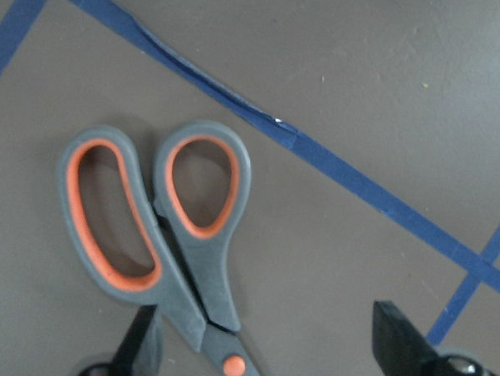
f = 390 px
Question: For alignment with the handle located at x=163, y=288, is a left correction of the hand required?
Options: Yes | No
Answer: Yes

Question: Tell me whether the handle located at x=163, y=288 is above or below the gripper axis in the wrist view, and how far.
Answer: Up: 1.1 centimetres.

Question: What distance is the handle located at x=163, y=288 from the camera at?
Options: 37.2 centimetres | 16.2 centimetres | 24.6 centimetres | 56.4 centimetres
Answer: 16.2 centimetres

